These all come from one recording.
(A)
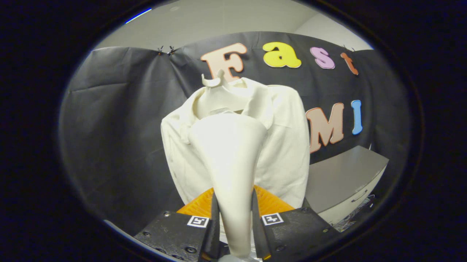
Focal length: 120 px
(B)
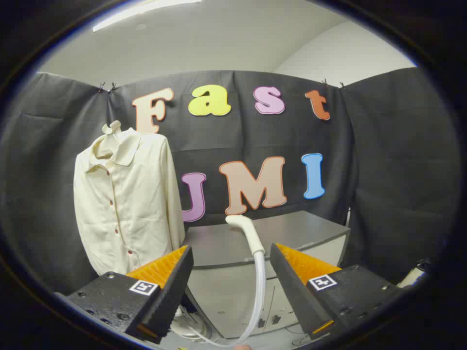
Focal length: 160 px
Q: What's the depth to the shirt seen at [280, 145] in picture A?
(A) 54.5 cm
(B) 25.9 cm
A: (B)
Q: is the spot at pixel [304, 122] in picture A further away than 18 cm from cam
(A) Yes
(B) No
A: (A)
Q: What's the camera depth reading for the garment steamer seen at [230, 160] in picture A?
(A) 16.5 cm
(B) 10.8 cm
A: (B)
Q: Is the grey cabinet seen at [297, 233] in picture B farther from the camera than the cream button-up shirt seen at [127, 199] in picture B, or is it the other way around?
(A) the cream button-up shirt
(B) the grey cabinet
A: (B)
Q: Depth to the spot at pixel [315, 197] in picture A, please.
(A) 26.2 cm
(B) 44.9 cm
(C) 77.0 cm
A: (A)
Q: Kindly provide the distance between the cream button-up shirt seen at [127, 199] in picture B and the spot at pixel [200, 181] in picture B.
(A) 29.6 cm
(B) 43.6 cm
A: (B)
